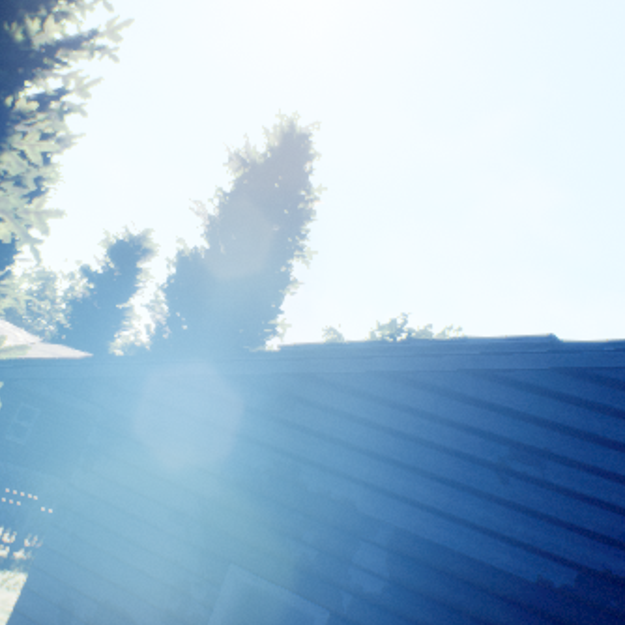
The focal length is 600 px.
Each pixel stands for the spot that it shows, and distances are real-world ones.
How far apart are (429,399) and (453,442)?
0.46 metres

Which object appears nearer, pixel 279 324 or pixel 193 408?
pixel 193 408

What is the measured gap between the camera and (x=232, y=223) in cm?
3532

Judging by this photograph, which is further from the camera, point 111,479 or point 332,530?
point 111,479

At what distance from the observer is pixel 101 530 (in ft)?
20.2

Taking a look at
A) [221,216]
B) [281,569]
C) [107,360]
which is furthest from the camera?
[221,216]

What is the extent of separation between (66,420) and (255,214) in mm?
16075

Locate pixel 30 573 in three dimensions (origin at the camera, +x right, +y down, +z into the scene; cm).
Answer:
(-310, 287, 611)

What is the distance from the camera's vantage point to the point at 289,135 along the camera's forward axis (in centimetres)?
3806

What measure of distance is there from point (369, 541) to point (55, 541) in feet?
11.1

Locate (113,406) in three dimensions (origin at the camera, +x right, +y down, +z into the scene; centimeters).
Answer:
(-235, 111, 665)

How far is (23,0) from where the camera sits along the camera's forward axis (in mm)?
7966

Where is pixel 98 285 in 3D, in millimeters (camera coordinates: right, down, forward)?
(-15142, -1834, 39872)

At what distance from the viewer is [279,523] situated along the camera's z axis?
19.5ft

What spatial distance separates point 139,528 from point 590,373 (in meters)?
4.69

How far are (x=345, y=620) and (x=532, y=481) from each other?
83.0 inches

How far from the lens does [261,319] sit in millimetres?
34706

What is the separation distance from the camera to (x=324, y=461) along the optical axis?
20.1ft

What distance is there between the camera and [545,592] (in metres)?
5.48

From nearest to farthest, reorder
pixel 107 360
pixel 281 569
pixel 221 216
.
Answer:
pixel 281 569 < pixel 107 360 < pixel 221 216

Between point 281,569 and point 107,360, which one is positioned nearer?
point 281,569

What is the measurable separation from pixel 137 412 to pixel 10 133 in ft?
14.1

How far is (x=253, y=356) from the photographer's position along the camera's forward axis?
19.6ft
